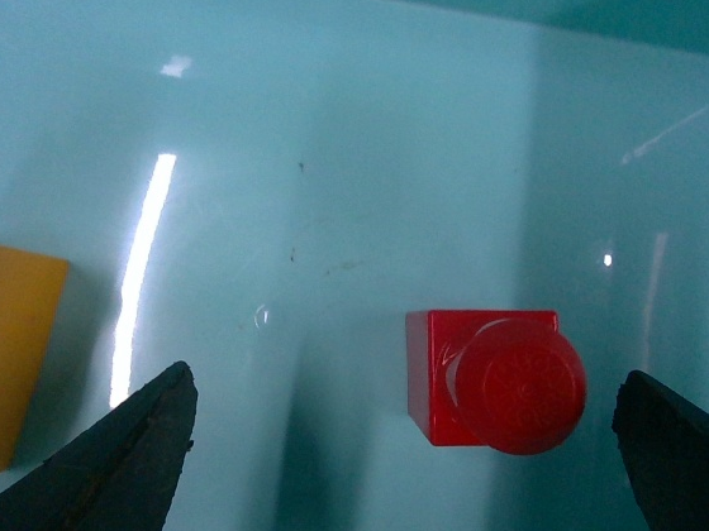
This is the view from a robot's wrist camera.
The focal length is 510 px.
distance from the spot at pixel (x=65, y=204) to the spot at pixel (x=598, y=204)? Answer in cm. 16.2 centimeters
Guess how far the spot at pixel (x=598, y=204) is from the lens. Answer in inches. 6.3 inches
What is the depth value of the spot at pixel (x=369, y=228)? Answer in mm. 154 millimeters
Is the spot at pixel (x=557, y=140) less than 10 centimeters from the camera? No
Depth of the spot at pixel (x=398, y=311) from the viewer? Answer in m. 0.152 meters
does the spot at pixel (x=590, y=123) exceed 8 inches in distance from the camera No
